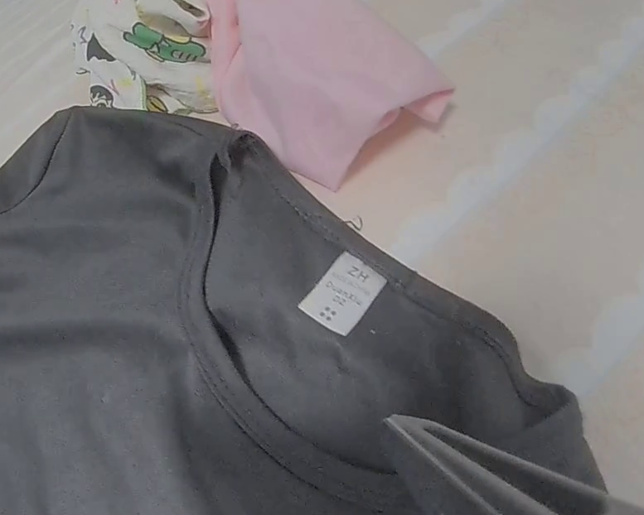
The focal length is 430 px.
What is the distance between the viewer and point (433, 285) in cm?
16.6

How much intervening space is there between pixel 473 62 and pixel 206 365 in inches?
7.73

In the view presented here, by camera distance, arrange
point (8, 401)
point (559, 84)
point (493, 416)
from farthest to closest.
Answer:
point (559, 84) → point (8, 401) → point (493, 416)

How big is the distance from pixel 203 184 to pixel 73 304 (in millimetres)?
87

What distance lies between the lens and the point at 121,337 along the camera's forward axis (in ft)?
0.558

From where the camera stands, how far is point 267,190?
0.190 metres

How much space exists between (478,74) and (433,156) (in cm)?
5.8

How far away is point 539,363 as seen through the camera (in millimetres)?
148

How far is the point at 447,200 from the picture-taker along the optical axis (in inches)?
7.22

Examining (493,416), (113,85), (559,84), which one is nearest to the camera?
(493,416)

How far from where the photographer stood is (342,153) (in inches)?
7.23

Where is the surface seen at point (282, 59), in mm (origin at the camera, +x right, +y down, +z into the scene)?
(-15, -91, 187)

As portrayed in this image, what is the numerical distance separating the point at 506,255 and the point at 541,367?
0.043 m

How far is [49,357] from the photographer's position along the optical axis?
6.72 inches

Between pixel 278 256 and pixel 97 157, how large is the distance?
0.424 feet

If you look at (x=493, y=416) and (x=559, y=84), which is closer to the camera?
(x=493, y=416)

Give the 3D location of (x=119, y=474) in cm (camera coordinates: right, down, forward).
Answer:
(-7.1, 8.6, 14.3)

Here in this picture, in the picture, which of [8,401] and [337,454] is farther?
[8,401]

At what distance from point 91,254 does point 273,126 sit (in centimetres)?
11.2

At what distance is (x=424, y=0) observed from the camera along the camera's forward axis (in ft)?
0.815

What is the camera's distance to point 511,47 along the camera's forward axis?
0.704ft

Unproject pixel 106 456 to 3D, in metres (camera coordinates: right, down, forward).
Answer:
(-0.080, 0.082, 0.147)
